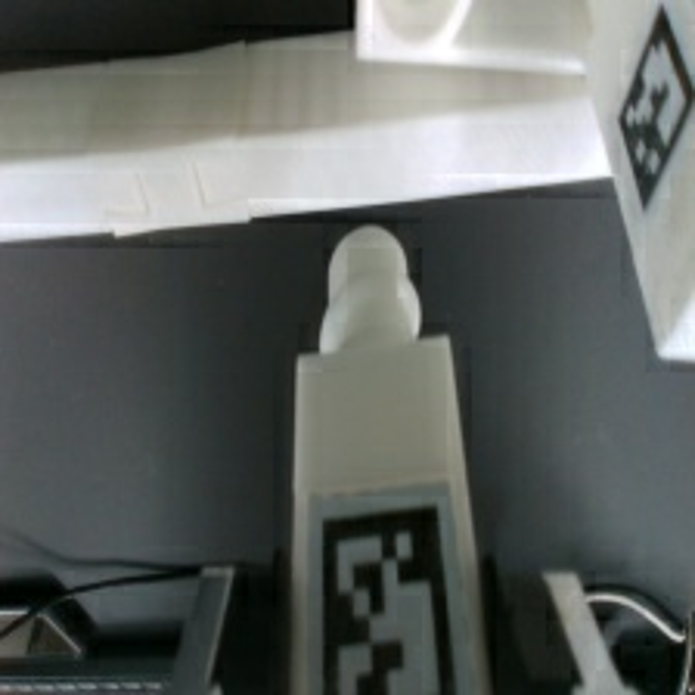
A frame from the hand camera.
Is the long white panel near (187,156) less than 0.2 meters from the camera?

yes

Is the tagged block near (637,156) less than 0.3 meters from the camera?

yes

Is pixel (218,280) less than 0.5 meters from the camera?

yes

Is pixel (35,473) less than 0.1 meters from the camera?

no

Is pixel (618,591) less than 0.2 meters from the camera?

no

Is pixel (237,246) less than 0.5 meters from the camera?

yes

